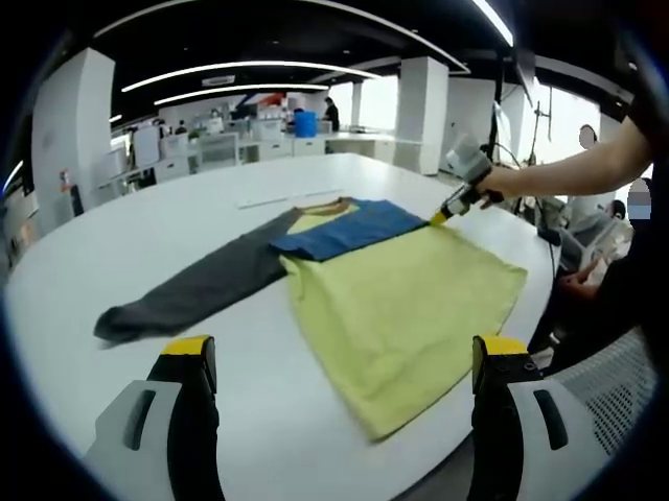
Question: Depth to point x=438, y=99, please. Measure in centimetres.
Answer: Roughly 334.5 centimetres.

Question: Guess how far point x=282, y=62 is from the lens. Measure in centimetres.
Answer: Point x=282, y=62 sits about 354.4 centimetres away.

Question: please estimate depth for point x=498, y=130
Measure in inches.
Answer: 25.4 inches or so.

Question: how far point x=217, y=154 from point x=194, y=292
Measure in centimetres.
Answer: 217.9 centimetres or so.

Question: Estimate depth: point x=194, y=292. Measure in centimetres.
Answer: Estimated at 24.6 centimetres.

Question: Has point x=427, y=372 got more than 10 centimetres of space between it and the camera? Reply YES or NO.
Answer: YES

